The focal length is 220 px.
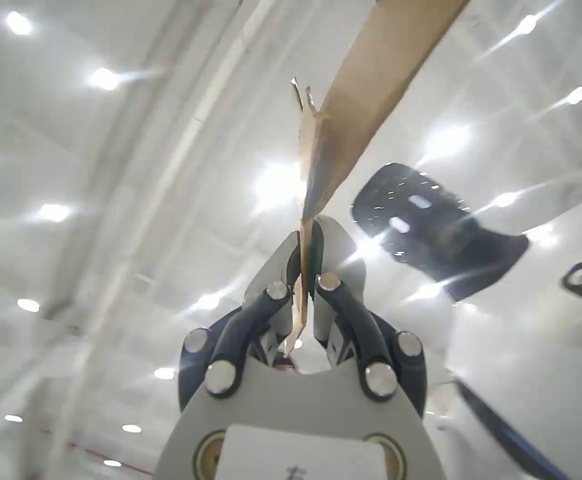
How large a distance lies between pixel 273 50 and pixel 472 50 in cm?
270.0

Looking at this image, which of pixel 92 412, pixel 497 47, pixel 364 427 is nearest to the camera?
pixel 364 427

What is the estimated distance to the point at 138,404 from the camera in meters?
4.30

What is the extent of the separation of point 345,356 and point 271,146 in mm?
3951

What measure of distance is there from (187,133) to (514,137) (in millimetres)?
4698

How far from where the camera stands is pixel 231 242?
406.0 centimetres

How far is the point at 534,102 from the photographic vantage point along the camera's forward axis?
264.0 centimetres

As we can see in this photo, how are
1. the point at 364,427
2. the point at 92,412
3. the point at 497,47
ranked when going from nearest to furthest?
the point at 364,427, the point at 497,47, the point at 92,412

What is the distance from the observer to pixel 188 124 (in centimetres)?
328.6

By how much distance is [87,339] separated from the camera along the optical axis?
4291mm

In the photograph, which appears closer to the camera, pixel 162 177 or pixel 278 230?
pixel 162 177

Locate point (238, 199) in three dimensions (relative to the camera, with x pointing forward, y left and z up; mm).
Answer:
(3849, 1104, 578)

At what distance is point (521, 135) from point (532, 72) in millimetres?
799

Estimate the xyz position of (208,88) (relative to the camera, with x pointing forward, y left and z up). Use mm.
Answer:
(3180, 1415, 2192)

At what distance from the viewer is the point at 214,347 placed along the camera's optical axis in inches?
2.75

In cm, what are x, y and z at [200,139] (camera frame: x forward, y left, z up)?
(350.4, 165.6, 153.2)

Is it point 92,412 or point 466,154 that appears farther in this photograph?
point 92,412

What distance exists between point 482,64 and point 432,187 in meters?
3.79

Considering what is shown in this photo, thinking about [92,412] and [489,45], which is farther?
[92,412]

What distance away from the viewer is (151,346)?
14.455 ft

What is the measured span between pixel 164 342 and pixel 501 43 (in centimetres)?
746.2

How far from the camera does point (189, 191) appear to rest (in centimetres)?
356.9

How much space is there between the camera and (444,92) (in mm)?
2920
